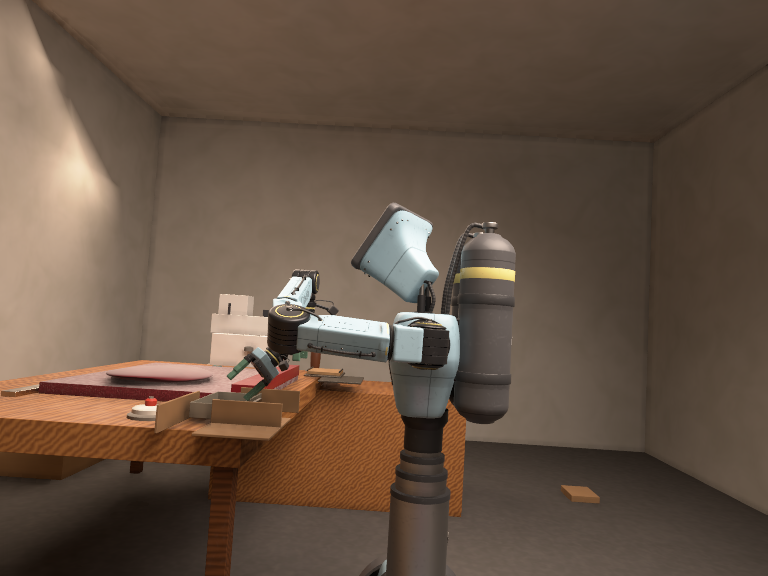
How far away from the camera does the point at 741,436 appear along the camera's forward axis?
145.10 inches

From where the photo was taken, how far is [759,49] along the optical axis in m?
3.480

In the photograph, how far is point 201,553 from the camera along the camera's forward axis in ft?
7.766

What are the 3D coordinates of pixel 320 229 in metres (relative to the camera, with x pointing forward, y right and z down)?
(5.247, -0.625, -0.576)

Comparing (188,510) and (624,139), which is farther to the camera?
(624,139)

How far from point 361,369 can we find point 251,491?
7.222 feet

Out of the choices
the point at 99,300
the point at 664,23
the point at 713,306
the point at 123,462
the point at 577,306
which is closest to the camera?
the point at 664,23

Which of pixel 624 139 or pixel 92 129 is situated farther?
pixel 624 139

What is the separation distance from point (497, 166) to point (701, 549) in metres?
3.608

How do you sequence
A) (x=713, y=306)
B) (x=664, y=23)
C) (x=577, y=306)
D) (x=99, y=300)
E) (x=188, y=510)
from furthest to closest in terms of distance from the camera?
(x=577, y=306) → (x=99, y=300) → (x=713, y=306) → (x=664, y=23) → (x=188, y=510)

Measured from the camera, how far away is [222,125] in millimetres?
5334

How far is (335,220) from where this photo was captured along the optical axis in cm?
525.0

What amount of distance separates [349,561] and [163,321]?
3.585 meters

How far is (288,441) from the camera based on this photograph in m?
3.064

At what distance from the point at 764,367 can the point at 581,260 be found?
76.61 inches

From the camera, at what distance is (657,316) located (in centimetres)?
496.1

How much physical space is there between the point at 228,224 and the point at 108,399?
3464mm

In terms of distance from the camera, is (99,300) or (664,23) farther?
(99,300)

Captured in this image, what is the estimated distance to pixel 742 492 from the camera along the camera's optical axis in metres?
3.640

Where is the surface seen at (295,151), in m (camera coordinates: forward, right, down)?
(5.303, -0.881, -1.359)

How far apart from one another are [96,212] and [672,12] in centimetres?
431.3

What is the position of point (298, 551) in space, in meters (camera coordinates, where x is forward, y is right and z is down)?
(2.448, -0.393, 1.211)

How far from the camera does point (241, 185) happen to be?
5290 mm
